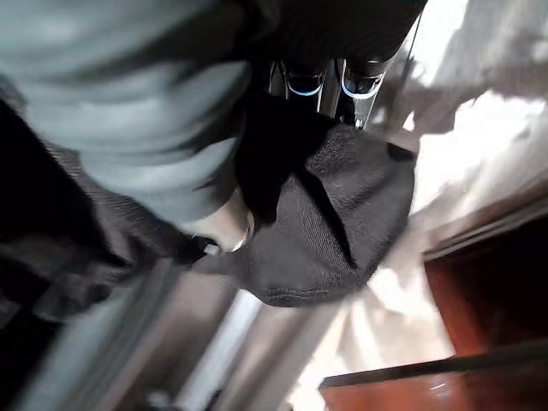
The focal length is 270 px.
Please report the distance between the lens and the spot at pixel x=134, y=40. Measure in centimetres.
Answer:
4.0cm
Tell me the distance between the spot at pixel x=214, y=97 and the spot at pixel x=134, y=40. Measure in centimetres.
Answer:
1.7cm
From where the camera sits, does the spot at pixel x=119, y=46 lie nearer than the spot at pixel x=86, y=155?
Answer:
yes
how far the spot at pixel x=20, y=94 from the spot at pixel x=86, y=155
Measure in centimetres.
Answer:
1.5cm
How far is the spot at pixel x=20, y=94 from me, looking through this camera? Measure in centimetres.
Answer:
4.8cm
